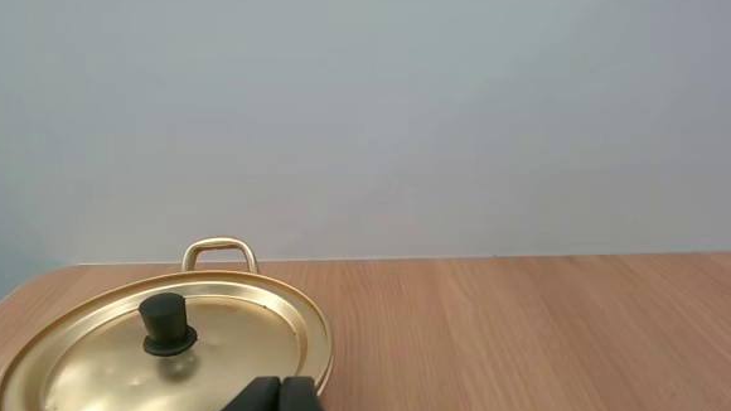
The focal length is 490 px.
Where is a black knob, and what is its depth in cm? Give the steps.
Position in the image: (165, 324)
Edges: (163, 292), (172, 354)
Size in the image = √((172 − 163)² + (354 − 292)²) = 63 px
Real size ≈ 3.2 cm
Depth = focal length × real size / size in the image = 490 × 3.2 / 63 = 24.9 cm
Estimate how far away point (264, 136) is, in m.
0.44
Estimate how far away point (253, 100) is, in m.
0.43
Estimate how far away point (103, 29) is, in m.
0.40
